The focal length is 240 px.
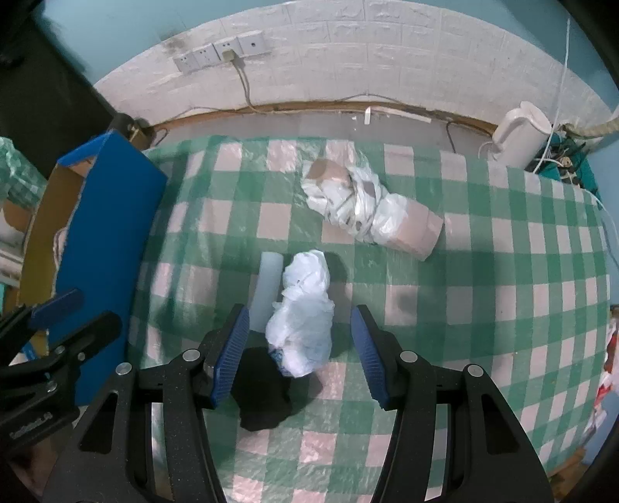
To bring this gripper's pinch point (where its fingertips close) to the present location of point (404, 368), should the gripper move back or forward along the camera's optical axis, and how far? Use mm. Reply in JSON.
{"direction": "back", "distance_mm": 61}

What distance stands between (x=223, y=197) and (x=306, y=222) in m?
0.089

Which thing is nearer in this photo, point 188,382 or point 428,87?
point 188,382

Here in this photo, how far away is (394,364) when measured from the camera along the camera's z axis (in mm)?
72

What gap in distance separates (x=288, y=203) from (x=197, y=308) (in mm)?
131

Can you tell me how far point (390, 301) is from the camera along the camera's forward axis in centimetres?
19.4

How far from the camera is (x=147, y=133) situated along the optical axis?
0.894 m

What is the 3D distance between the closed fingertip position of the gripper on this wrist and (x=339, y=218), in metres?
0.086

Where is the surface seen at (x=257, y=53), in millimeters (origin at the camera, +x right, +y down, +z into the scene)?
(-129, -599, 536)

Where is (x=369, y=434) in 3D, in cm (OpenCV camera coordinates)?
(6.2, 16.3, 15.9)

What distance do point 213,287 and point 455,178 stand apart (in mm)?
260

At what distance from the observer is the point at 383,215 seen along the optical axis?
17.3 cm

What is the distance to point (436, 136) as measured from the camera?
626mm

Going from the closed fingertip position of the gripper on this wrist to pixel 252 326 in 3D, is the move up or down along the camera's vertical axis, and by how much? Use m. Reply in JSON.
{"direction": "down", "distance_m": 0.027}

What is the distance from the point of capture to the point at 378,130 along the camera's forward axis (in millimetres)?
670

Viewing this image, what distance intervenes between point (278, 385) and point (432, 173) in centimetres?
23.3

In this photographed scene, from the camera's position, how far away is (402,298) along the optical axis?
7.61 inches

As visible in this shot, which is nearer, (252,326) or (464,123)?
(252,326)

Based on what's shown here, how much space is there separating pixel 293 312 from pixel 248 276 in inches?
2.77

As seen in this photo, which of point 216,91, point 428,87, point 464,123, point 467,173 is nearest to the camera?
point 467,173

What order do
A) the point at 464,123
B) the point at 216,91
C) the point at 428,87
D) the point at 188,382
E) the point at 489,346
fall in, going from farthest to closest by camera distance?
1. the point at 216,91
2. the point at 464,123
3. the point at 428,87
4. the point at 489,346
5. the point at 188,382

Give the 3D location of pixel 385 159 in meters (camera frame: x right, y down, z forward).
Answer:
(0.083, -0.089, 0.211)

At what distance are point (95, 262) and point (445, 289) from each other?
13.55 inches

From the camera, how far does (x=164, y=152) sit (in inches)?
11.12

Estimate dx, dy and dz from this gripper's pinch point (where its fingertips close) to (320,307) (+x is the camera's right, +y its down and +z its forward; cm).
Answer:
(1.4, 0.4, 3.5)

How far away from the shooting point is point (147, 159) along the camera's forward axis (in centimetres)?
23.4

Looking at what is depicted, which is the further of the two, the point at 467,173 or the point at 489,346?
the point at 467,173
